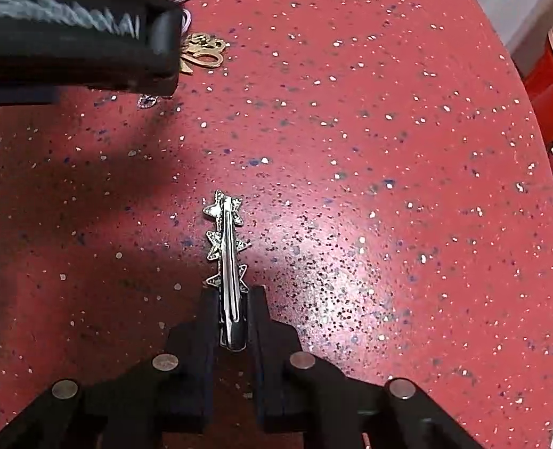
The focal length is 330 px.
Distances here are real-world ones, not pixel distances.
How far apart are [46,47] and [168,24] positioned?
0.108 ft

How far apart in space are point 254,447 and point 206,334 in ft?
0.229

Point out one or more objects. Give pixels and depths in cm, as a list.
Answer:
- silver star hair clip [226, 250]: 12.9 cm
- red speckled table [399, 120]: 15.6 cm

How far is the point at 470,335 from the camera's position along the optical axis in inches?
5.23

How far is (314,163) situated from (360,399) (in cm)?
10.3

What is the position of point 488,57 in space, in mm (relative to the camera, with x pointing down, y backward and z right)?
(-117, -178, 159)

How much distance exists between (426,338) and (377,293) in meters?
0.033

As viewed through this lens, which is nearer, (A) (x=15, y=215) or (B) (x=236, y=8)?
(A) (x=15, y=215)

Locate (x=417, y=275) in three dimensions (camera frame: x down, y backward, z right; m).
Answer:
(0.023, -0.137, 0.064)

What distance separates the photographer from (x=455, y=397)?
125 millimetres

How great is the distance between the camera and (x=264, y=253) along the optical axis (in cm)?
13.5

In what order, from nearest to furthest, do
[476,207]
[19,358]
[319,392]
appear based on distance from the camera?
1. [319,392]
2. [19,358]
3. [476,207]

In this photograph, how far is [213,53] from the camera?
0.155 metres

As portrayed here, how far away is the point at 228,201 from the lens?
13.6cm

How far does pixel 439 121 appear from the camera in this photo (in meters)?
0.158

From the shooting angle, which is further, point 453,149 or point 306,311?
point 453,149

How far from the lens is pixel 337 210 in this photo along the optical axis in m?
0.141

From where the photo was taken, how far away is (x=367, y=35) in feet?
0.555
